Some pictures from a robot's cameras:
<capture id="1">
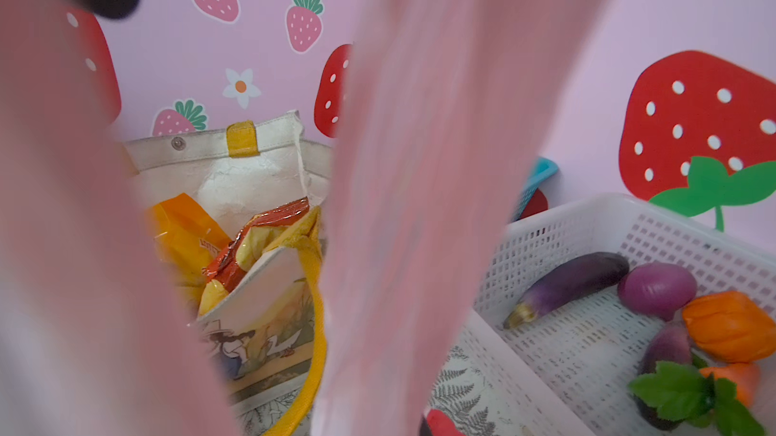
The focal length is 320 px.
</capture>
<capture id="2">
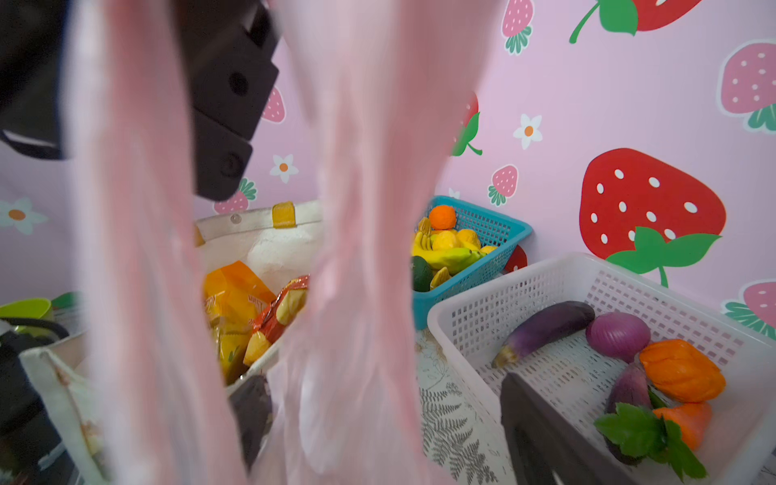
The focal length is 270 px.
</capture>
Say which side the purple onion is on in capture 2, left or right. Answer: right
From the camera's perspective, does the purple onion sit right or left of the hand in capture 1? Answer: right
